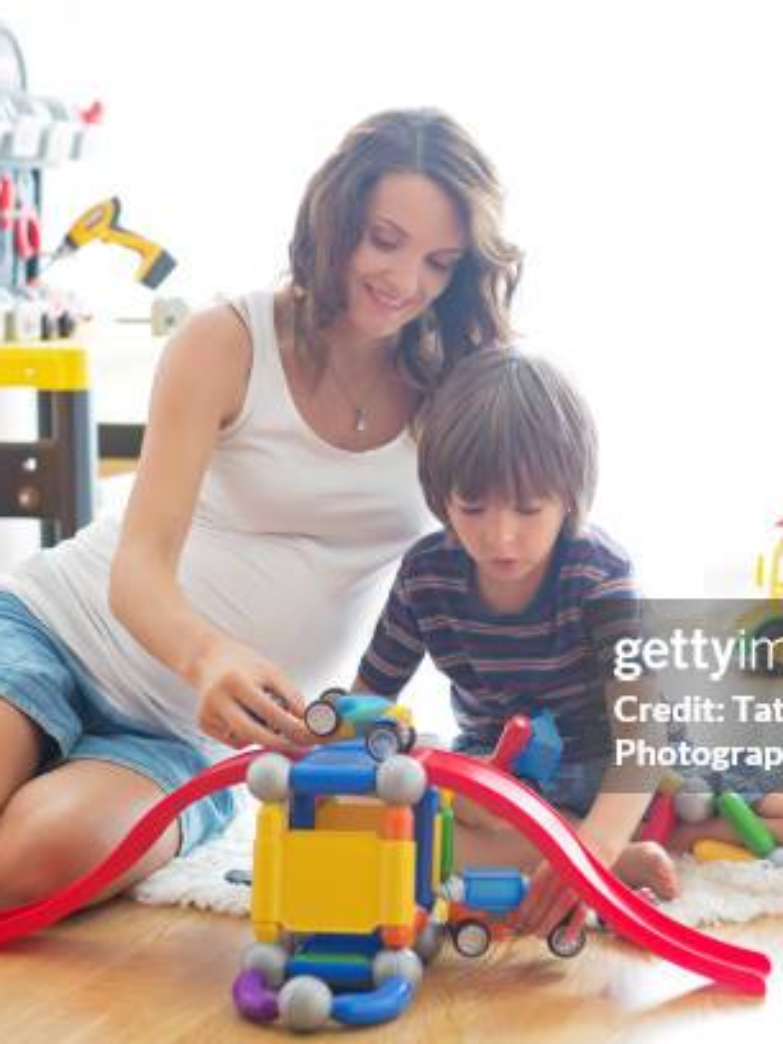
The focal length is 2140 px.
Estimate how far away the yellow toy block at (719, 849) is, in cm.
202.0
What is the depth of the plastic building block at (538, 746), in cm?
192.5
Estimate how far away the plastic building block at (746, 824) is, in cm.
201.4
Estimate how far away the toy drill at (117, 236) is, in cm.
324.0
